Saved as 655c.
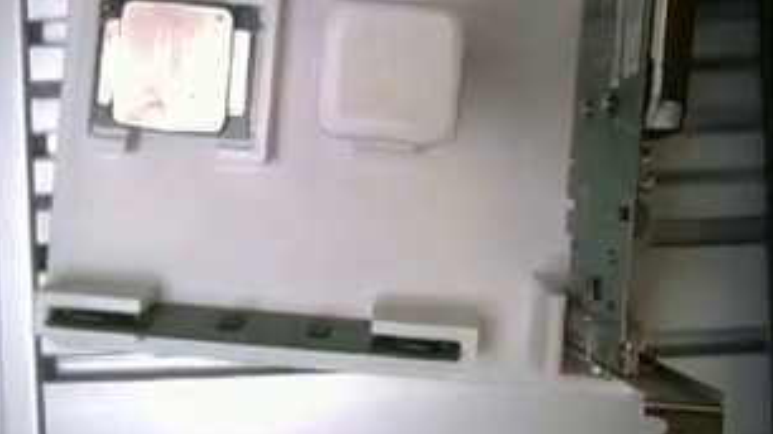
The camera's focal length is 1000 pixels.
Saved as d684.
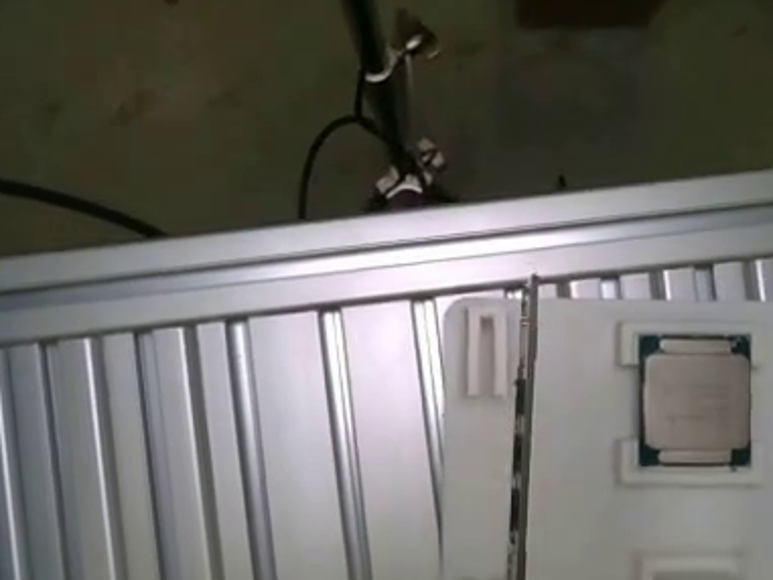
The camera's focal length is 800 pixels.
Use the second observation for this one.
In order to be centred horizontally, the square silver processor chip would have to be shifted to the left.
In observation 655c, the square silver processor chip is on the left.
